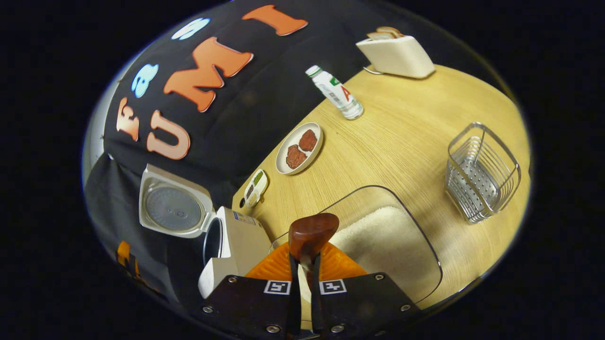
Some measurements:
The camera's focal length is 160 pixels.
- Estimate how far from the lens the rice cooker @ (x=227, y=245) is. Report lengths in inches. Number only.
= 9.8
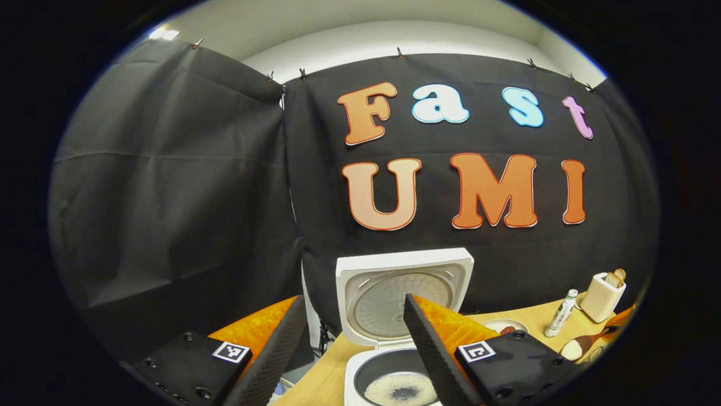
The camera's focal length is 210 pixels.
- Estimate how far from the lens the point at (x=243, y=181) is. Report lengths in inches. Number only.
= 27.3
